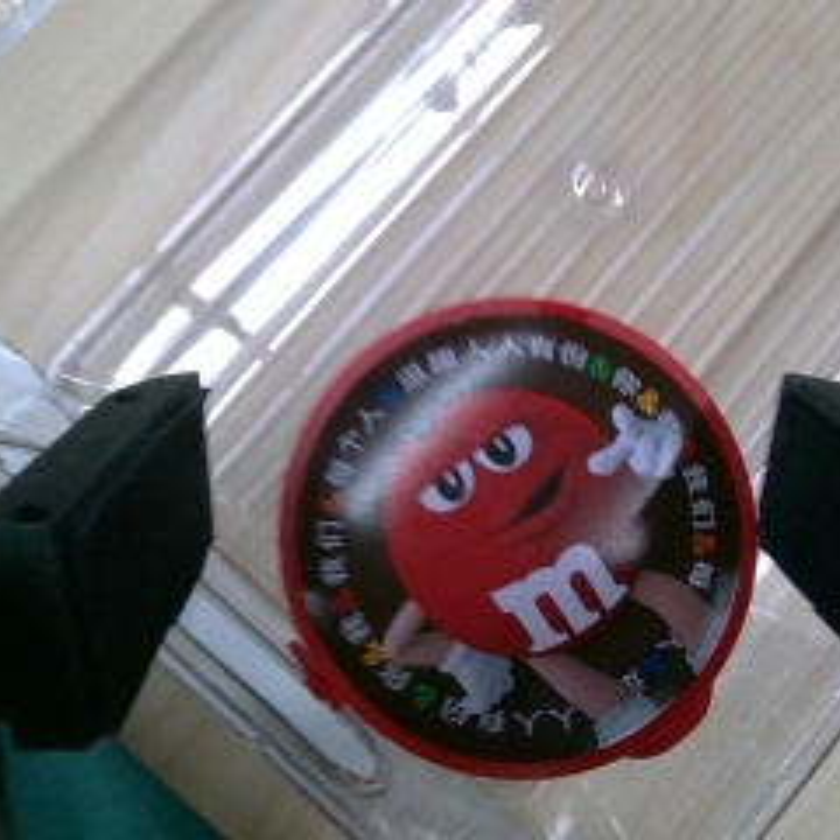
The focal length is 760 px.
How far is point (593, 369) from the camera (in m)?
0.089
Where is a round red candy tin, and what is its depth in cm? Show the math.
Position in the image: (519, 516)
Opposite edges: (518, 302), (518, 778)
Size in the image = 778 − 302 = 476 px
Actual size ≈ 5.4 cm
Distance from the camera = focal length × actual size ÷ size in the image = 760 × 5.4 ÷ 476 = 8.6 cm
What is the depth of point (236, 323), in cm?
19.0
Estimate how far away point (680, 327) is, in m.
0.188
